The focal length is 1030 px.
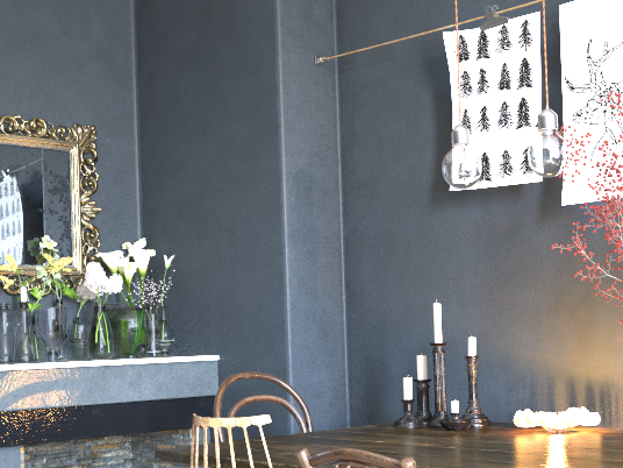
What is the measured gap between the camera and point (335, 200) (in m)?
4.26

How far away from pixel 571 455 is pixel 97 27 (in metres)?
3.30

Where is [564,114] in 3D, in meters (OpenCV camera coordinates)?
(0.81, -0.38, 3.31)

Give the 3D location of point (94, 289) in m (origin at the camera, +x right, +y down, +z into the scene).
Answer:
(-0.90, 0.23, 4.35)

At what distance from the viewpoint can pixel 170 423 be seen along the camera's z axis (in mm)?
4245

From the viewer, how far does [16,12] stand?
4.66 m

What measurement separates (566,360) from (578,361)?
0.05 m

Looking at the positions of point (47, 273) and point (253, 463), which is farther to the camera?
point (47, 273)

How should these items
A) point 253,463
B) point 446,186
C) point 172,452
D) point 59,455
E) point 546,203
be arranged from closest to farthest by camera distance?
point 253,463 → point 172,452 → point 546,203 → point 446,186 → point 59,455

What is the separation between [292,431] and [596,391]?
1269 mm

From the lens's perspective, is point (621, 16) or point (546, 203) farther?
point (546, 203)

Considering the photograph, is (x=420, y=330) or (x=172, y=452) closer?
(x=172, y=452)

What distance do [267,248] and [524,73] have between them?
4.20ft

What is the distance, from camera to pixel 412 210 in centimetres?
396

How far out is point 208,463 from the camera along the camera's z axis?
2.74m

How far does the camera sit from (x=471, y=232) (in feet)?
12.2

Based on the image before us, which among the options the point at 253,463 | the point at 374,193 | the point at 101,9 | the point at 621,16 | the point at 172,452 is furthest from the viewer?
the point at 101,9

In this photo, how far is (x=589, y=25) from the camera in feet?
10.7

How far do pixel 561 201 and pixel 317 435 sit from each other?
42.1 inches

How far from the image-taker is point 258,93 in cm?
424

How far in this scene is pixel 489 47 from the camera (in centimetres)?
356

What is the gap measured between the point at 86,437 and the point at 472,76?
1998mm

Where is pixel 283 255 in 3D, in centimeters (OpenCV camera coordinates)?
(-11, 9, 408)
